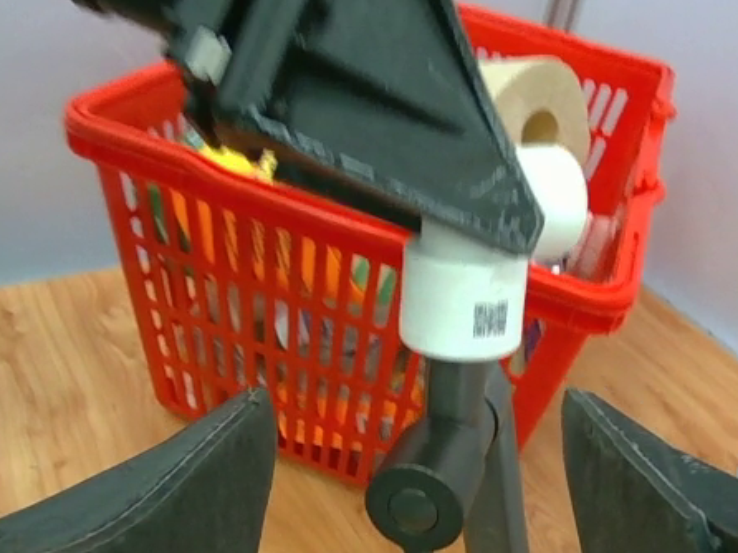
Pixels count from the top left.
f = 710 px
The off-center distance of the white fitting seen at (551, 168) from the gripper centerline is 41 millimetres right.
From the end effector fingertips to the red basket seen at (249, 325) it is 297 millimetres.
Depth-wise, along the approach, the white fitting seen at (551, 168) lies in front of the fingers by 79 millimetres.
